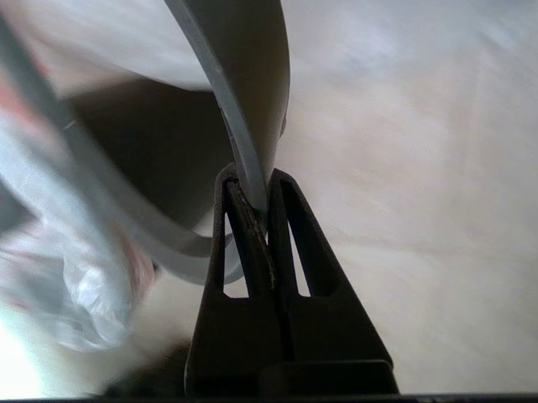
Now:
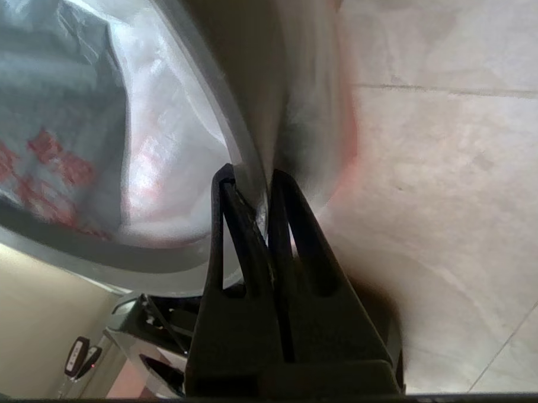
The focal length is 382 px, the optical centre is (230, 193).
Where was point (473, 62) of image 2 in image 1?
[334, 225]
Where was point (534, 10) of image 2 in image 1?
[357, 198]
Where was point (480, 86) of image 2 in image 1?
[341, 240]
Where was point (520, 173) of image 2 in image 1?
[380, 301]
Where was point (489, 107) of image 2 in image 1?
[350, 253]
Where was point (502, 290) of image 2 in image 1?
out of view
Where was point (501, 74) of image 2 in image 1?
[351, 233]
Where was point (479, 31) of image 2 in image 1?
[333, 207]
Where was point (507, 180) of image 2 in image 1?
[374, 307]
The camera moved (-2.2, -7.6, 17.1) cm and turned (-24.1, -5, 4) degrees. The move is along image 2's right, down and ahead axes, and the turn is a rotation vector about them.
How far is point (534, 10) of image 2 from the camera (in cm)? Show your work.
Same point in image 1: (357, 198)
Lens distortion: too large to triangulate
Depth ≈ 28.1 cm
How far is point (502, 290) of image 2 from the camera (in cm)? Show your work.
Same point in image 1: out of view, so can't triangulate
Depth ≈ 52.2 cm
